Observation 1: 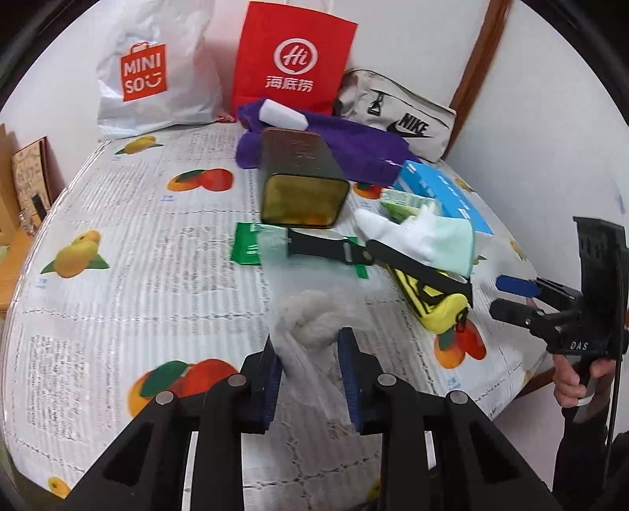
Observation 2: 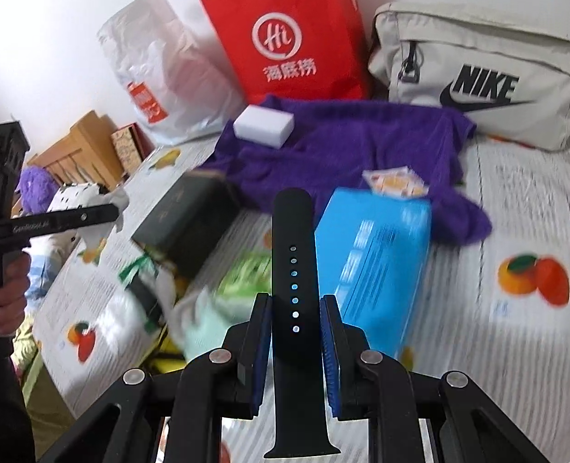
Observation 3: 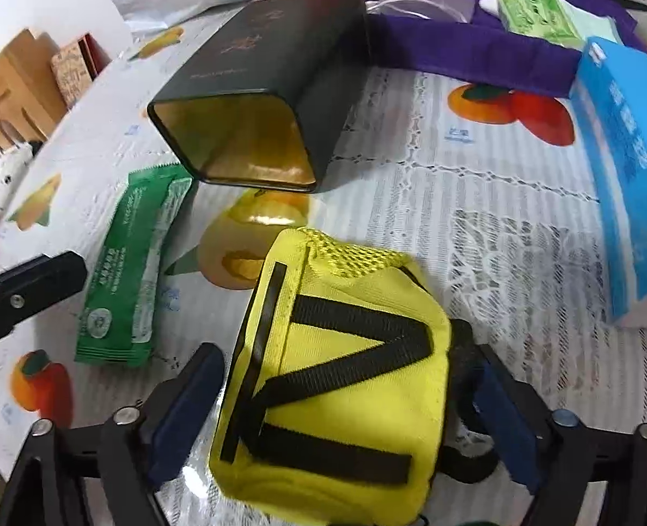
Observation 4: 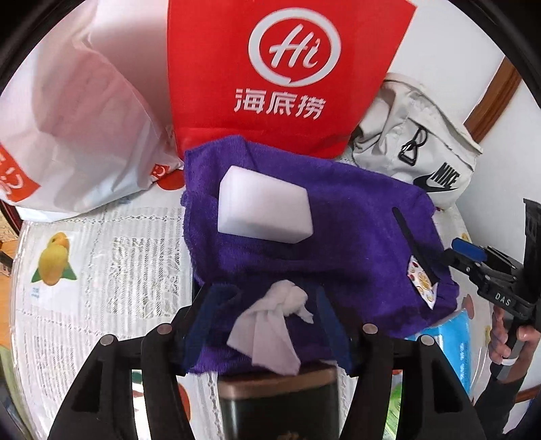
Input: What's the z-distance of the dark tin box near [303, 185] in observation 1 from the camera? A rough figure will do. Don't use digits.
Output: Twenty-one centimetres
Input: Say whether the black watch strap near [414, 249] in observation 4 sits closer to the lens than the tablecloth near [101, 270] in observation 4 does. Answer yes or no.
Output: No
